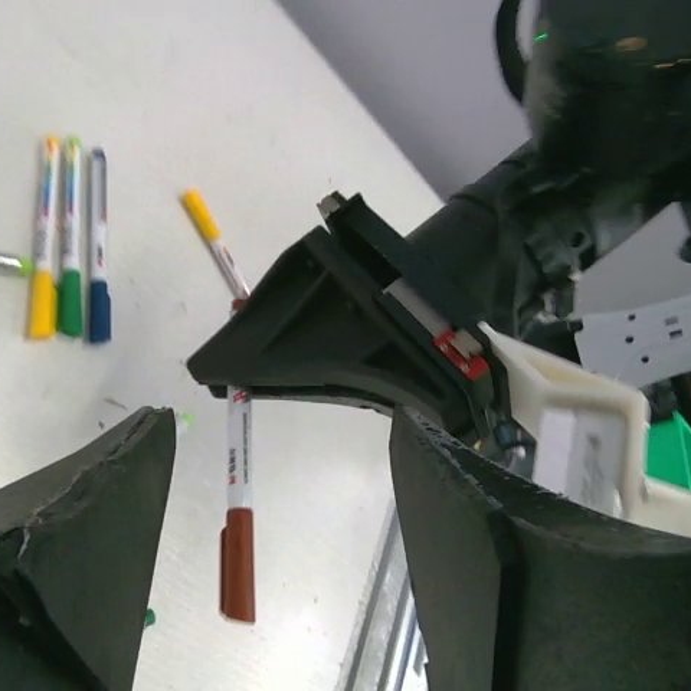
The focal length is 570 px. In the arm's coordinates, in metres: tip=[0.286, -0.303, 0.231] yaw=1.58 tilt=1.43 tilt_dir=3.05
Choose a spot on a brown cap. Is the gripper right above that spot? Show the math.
Brown cap: at (236, 583)
Where the gripper would land: (43, 538)
Offset right in the image ~ 0.038 m
Offset up in the image ~ -0.030 m
Image right, in the arm's axes = (cos(yaw), sin(yaw)) = (cos(1.58), sin(1.58)) = (-0.009, 1.000)
Image up, in the arm's axes = (-sin(yaw), cos(yaw)) = (-1.000, -0.009)
Move = offset right * image right + offset up * image up = 0.038 * (-0.009, 1.000) + (-0.030) * (-1.000, -0.009) = (0.030, 0.038) m
Target = tip + move = (0.286, -0.303) + (0.030, 0.038) = (0.316, -0.265) m
Length of the move = sqrt(0.030**2 + 0.038**2) = 0.048 m
Lined up (within 0.02 m)? 0.048 >= 0.02, so no
